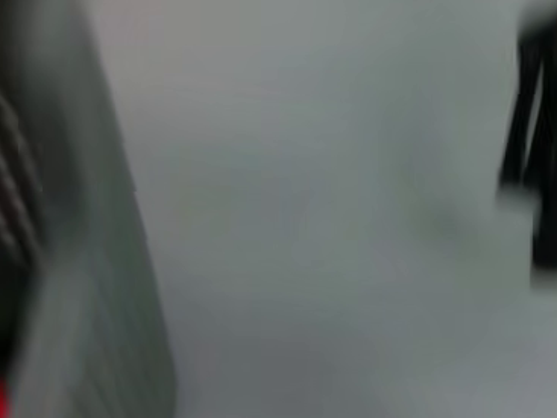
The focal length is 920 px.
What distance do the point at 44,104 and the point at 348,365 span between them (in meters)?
0.201

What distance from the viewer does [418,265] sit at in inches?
14.46

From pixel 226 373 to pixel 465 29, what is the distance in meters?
0.204

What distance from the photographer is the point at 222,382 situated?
0.344 m

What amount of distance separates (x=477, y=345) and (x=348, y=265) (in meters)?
0.060

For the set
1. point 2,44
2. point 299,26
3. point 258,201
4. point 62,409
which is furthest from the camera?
point 299,26

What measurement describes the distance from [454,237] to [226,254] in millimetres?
93

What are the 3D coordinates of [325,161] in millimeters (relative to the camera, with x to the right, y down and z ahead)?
(20, -20, 399)

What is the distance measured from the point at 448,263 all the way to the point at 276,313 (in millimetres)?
72

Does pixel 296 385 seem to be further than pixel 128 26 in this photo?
No

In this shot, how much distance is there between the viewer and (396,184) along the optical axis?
390mm

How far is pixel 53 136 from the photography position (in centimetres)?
17.6

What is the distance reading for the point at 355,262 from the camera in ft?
1.213

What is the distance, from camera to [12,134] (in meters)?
0.291

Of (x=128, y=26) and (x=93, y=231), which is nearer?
(x=93, y=231)

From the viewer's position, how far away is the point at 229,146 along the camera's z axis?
1.333 feet

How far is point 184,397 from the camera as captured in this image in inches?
13.45

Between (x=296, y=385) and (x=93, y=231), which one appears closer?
(x=93, y=231)

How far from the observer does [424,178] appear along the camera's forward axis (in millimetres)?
391

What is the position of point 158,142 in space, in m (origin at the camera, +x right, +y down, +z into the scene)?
(-0.052, -0.029, 0.409)

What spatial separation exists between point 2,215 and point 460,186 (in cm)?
18.2

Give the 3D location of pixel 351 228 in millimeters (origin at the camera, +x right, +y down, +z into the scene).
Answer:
(30, 8, 379)

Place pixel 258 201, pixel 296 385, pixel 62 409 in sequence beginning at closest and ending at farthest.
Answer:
pixel 62 409
pixel 296 385
pixel 258 201
